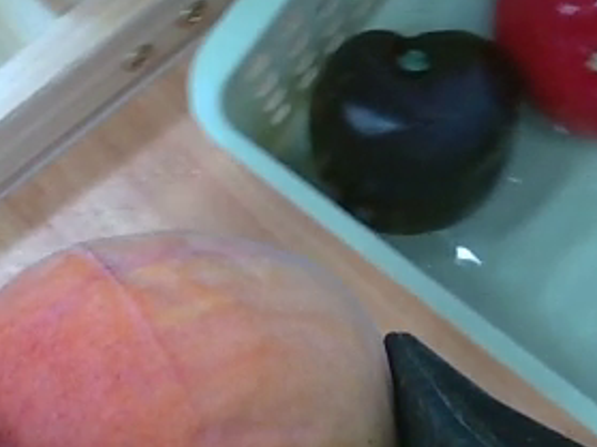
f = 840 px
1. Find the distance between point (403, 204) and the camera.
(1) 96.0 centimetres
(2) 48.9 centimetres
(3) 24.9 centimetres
3
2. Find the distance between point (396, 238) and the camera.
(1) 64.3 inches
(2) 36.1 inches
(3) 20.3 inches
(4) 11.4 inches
4
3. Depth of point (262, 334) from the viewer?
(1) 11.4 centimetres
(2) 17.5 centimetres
1
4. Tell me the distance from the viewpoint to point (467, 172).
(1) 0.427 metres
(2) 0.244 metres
2
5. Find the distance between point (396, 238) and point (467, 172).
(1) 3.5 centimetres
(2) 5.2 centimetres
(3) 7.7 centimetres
2
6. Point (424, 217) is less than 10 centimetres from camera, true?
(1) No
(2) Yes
1
